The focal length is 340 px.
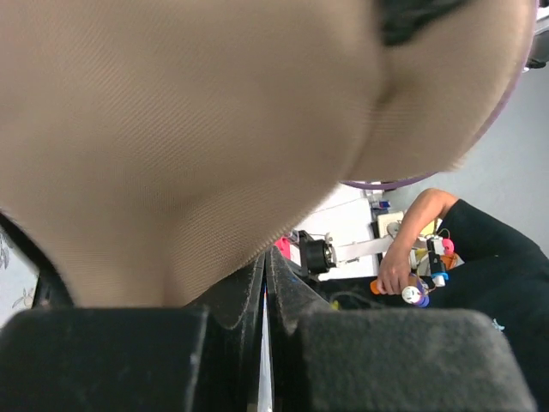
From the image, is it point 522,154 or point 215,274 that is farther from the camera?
point 522,154

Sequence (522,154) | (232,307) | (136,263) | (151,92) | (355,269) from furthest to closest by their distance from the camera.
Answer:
1. (522,154)
2. (355,269)
3. (136,263)
4. (151,92)
5. (232,307)

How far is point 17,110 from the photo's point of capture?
10.6cm

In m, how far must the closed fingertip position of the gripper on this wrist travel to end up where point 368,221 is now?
2.182

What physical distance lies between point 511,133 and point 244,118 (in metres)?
2.891

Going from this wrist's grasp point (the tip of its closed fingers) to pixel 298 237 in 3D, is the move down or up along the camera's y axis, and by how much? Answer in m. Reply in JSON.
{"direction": "down", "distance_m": 0.070}

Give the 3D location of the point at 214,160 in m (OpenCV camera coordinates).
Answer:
(-0.017, -0.016, 0.107)

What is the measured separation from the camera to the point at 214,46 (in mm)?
96

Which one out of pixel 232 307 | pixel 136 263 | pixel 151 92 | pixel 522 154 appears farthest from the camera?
pixel 522 154

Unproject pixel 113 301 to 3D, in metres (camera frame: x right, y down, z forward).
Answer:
(-0.056, 0.034, 0.122)

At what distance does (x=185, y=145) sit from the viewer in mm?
105

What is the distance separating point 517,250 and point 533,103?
2.202m

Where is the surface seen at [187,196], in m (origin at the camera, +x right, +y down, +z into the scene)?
(-0.027, -0.004, 0.113)

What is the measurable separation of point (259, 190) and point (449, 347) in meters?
0.084

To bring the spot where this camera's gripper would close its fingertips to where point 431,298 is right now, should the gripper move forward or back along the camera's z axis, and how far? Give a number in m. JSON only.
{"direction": "forward", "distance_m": 0.734}

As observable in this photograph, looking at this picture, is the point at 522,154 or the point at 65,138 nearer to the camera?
the point at 65,138

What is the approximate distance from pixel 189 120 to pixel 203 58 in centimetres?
1.8

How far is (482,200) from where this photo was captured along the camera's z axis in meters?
2.287

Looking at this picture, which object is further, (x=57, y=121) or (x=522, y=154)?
(x=522, y=154)

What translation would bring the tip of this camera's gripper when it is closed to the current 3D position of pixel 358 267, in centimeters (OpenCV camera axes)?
(29.1, 16.9, 93.0)

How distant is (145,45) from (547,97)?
10.238ft

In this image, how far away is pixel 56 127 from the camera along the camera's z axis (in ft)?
0.350

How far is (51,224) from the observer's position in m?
0.117

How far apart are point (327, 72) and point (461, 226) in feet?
3.032

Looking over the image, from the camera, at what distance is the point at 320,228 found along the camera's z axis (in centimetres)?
227.6

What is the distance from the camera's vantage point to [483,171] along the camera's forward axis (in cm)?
234.2

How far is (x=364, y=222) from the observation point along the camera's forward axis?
2229mm
